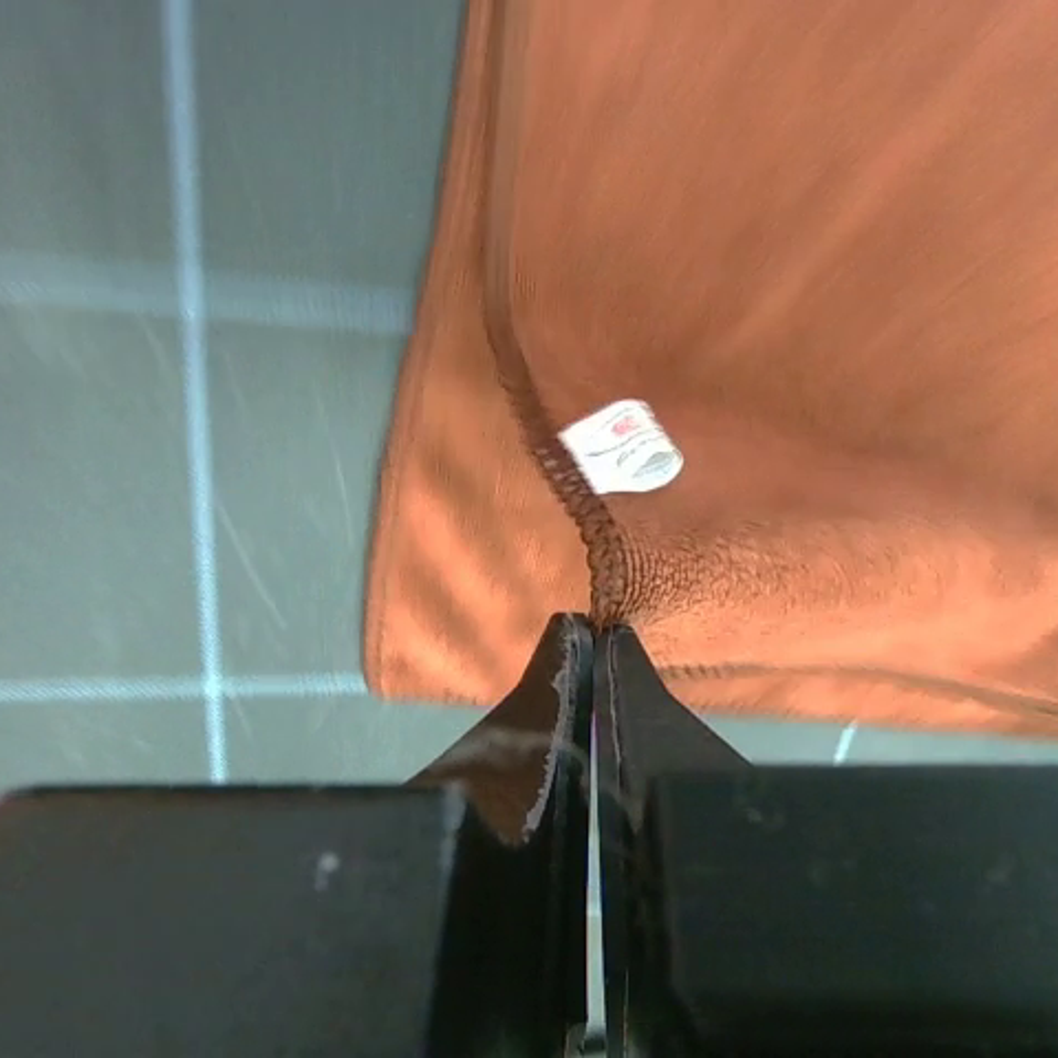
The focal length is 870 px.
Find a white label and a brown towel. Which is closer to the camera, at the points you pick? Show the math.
White label: at (622, 450), depth ≈ 20.6 cm
Brown towel: at (951, 276), depth ≈ 23.0 cm
Compare the depths: 20.6 < 23.0
Answer: white label
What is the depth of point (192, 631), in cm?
23.3
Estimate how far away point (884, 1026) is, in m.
0.029
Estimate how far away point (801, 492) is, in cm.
22.5
